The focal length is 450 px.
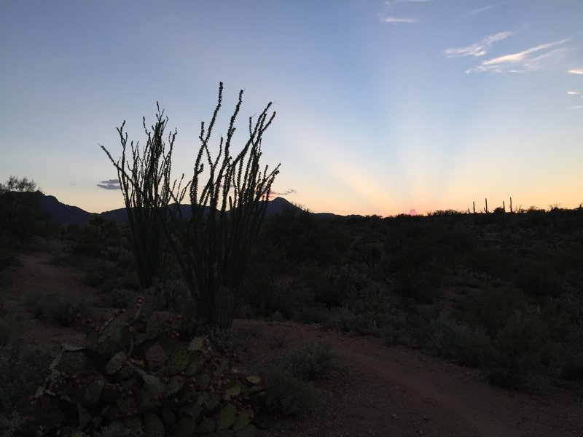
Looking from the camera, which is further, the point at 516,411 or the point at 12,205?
the point at 12,205

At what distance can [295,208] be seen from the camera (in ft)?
69.9

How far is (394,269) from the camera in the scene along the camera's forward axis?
1783 cm

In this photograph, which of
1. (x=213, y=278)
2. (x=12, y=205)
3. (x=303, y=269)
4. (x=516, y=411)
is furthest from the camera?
(x=12, y=205)

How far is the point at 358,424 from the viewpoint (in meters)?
4.88

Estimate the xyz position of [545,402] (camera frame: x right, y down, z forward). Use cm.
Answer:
(355, 257, 632)

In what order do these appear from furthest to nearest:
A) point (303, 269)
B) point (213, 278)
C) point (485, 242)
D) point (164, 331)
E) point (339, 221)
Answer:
1. point (339, 221)
2. point (485, 242)
3. point (303, 269)
4. point (213, 278)
5. point (164, 331)

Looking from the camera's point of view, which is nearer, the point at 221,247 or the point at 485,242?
the point at 221,247

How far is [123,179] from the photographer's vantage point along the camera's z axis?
10.9m

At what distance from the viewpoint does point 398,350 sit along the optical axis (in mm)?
8039

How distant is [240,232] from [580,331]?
6.82 meters

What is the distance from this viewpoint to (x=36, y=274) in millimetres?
13422

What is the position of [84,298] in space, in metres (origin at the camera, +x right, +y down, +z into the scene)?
(-4.77, 1.83, 10.41)

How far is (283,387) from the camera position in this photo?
16.1 feet

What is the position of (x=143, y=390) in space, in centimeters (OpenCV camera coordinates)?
(-123, 144, 377)

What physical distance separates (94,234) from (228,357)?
1890 centimetres

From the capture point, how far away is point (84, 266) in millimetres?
15297

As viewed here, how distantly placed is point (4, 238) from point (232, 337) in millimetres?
15648

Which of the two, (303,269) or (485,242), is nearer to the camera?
(303,269)

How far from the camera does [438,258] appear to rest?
1811cm

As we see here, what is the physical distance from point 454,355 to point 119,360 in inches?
231

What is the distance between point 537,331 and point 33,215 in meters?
22.5

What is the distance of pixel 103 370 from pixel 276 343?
3.69m
